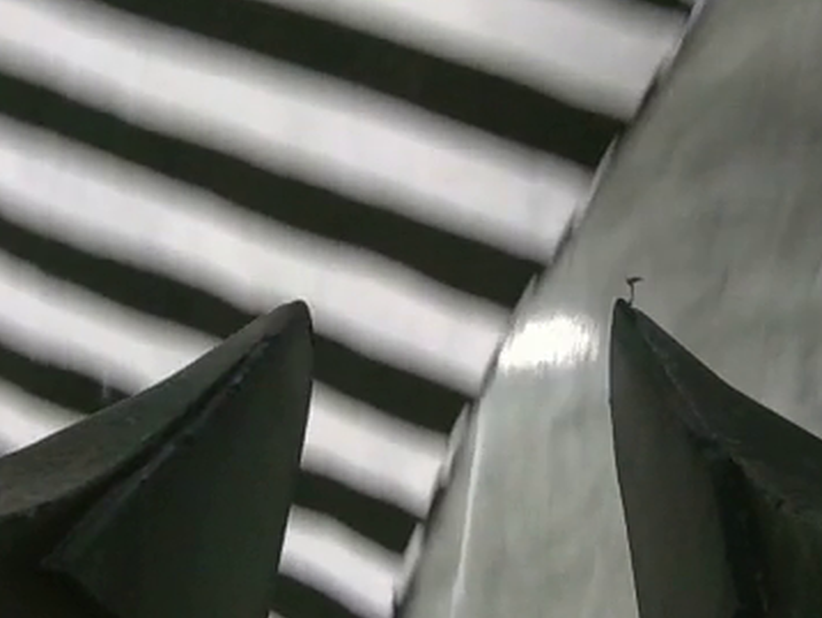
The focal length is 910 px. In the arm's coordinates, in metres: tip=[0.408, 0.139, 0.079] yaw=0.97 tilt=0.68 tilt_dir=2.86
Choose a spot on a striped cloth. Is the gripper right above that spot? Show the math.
Striped cloth: pixel (177, 5)
Spot straight below the gripper: (539, 233)
Offset right in the image ~ -0.089 m
Offset up in the image ~ 0.053 m
Image right, in the arm's axes = (cos(yaw), sin(yaw)) = (cos(0.97), sin(0.97)) = (0.565, 0.825)
Image up, in the arm's axes = (-sin(yaw), cos(yaw)) = (-0.825, 0.565)
Move = offset right * image right + offset up * image up = -0.089 * (0.565, 0.825) + 0.053 * (-0.825, 0.565) = (-0.094, -0.043) m
Goal = tip + move = (0.408, 0.139) + (-0.094, -0.043) = (0.314, 0.096) m
Length of the move = sqrt((-0.094)**2 + (-0.043)**2) = 0.103 m
Lined up (within 0.02 m)? 0.103 >= 0.02, so no
